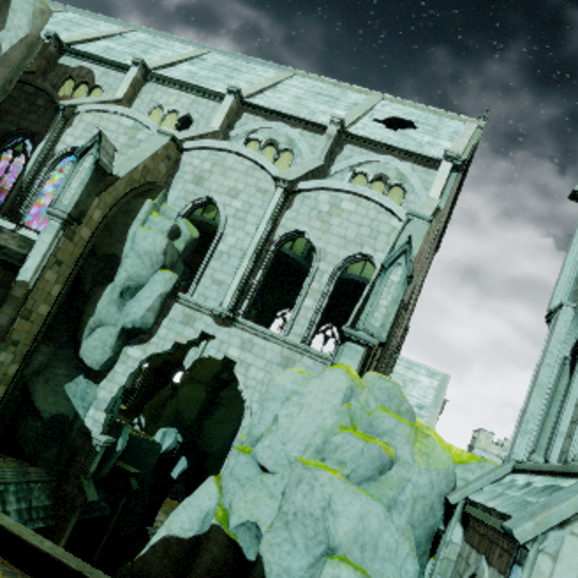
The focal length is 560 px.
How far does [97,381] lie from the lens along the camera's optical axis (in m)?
23.1

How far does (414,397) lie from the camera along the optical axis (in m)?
50.5

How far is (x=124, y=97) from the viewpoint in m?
30.7

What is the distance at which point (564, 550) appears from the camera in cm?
709

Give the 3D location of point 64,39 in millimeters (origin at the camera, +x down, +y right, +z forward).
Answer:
(-14929, -13494, 33569)

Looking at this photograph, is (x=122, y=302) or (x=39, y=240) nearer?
(x=39, y=240)

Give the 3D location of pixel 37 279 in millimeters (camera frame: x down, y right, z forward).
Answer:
(-350, -9011, 20022)

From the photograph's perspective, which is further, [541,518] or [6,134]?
[6,134]

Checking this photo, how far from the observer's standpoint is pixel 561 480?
32.3ft

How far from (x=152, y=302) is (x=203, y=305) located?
2066mm

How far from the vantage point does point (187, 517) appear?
15879mm

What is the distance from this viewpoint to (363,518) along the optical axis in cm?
1338

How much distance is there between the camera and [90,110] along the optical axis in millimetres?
27271

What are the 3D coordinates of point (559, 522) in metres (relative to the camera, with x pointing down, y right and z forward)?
(2.93, 3.38, 7.13)

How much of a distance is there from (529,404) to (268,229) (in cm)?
1295

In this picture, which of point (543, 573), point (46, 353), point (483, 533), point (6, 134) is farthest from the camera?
point (6, 134)

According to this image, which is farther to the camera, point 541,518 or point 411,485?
point 411,485

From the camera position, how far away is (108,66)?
105 ft

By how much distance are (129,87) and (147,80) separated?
4.19 feet

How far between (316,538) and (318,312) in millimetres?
10740

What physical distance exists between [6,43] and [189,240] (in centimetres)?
1156

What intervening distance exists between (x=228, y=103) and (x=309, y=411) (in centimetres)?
1912

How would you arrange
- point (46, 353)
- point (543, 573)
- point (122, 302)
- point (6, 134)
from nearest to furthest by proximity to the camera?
point (543, 573)
point (46, 353)
point (122, 302)
point (6, 134)
